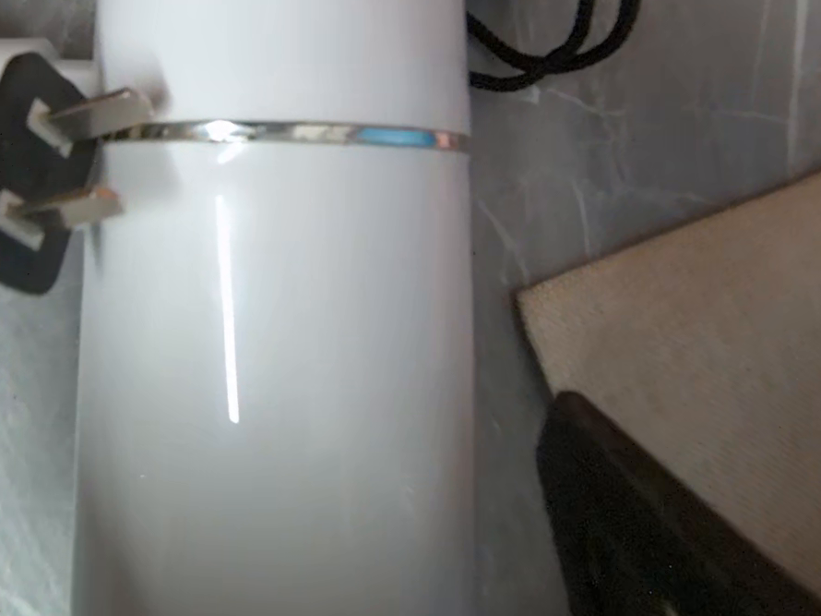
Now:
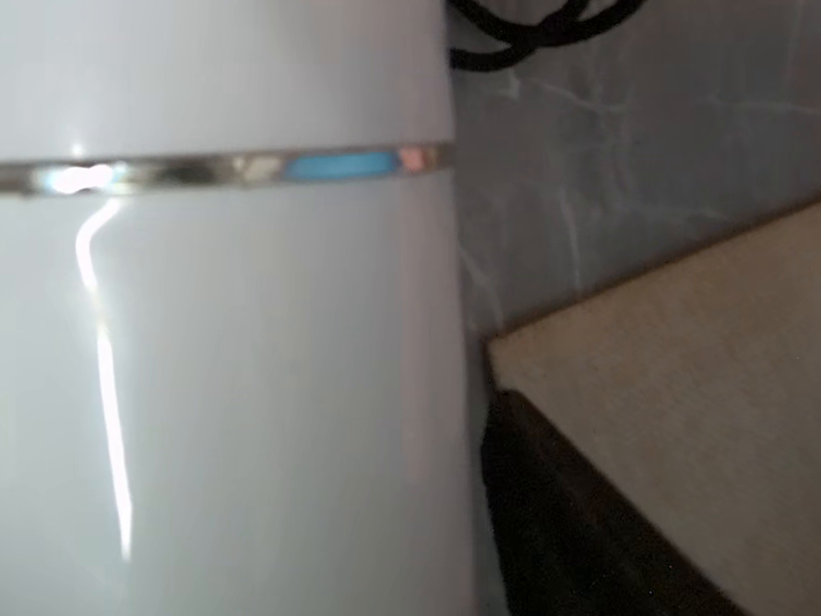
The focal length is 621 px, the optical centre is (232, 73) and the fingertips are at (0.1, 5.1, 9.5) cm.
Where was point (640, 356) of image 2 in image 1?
[637, 304]
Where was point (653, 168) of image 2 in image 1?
[646, 160]
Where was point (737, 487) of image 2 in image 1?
[715, 405]
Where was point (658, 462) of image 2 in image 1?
[651, 384]
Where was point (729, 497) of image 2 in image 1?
[708, 413]
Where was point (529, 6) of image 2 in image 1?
[540, 41]
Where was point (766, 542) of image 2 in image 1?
[738, 451]
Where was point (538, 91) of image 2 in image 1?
[554, 99]
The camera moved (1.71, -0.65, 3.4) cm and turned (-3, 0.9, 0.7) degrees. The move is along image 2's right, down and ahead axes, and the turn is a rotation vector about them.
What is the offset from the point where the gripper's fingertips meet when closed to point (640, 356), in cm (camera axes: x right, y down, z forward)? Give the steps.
Match in image 1: (637, 304)
Lens distortion: small
Without the rotation = (637, 304) rotated by (3, -0.9, -0.7) degrees = (619, 261)
Disparity in y = 261 - 356 = -95 px
Pixels from centre = 261 - 73 = 188 px
Depth = (focal length * move down - pixels from centre * move ahead) / disparity = (621 * (-0.65) - 188 * 3.4) / (-95) = (-403.65 - 639.2) / (-95) = -1042.85 / (-95) = 11.0 cm
Right of the camera ~ 7.3 cm
Down from the camera ~ 4.7 cm
Offset = (right, down, depth) - fingertips = (7.3, 4.7, 11.0) - (0.1, 5.1, 9.5) = (7.2, -0.4, 1.5) cm
Between the fingers? no
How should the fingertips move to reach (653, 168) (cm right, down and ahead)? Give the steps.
Match in image 1: (646, 160)
Lens distortion: small
Without the rotation = (646, 160) rotated by (3, -0.9, -0.7) degrees = (631, 121)
Disparity in y = 121 - 168 = -47 px
Pixels from centre = 121 - 73 = 48 px
Depth = (focal length * move down - pixels from centre * move ahead) / disparity = (621 * (-0.65) - 48 * 3.4) / (-47) = (-403.65 - 163.2) / (-47) = -566.85 / (-47) = 12.1 cm
Right of the camera ~ 8.2 cm
Down from the camera ~ 1.7 cm
Offset = (right, down, depth) - fingertips = (8.2, 1.7, 12.1) - (0.1, 5.1, 9.5) = (8.1, -3.4, 2.6) cm
Between the fingers? no
